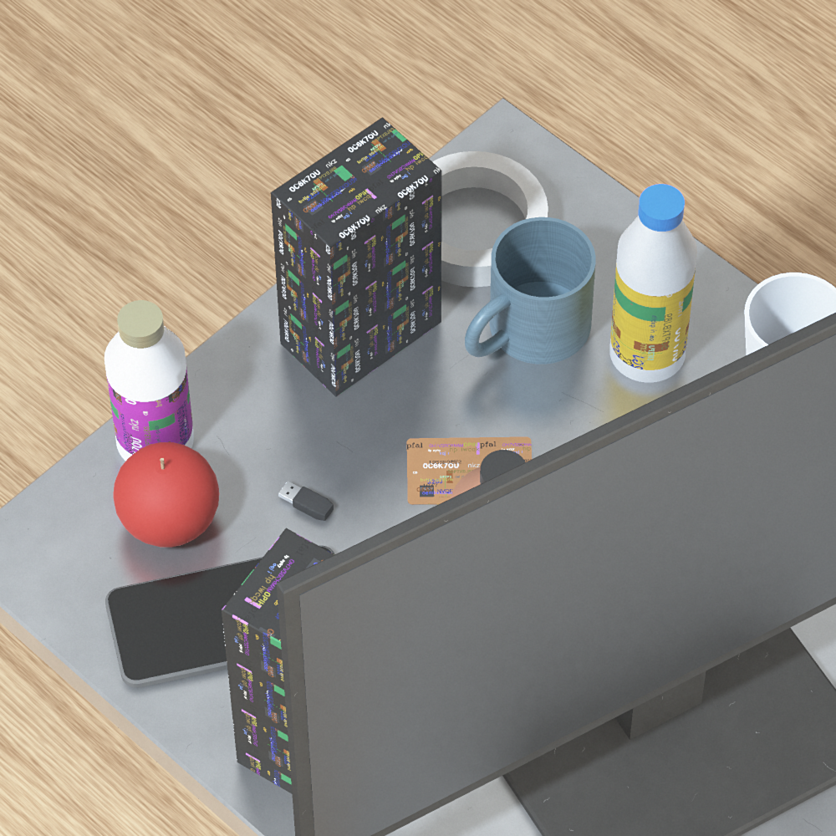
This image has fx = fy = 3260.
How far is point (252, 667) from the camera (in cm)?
198.9
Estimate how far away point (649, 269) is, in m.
2.179
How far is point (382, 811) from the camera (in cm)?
197.3
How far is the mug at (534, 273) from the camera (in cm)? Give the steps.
Actual span ≈ 10.2 cm
Endpoints: (524, 361), (541, 217)
Apparent span = √((541 - 524)² + (361 - 217)²) = 145 px
Distance from the camera = focal length · actual span / apparent span = 3260 · 10.2 / 145 = 229.3 cm
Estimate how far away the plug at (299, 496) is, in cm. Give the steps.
Actual span ≈ 3.9 cm
Endpoints: (283, 488), (331, 513)
Apparent span = √((331 - 283)² + (513 - 488)²) = 54 px
Distance from the camera = focal length · actual span / apparent span = 3260 · 3.9 / 54 = 235.4 cm
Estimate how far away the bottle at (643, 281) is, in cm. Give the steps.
Actual span ≈ 5.2 cm
Endpoints: (616, 279), (692, 287)
Apparent span = √((692 - 616)² + (287 - 279)²) = 76 px
Distance from the camera = focal length · actual span / apparent span = 3260 · 5.2 / 76 = 223.1 cm
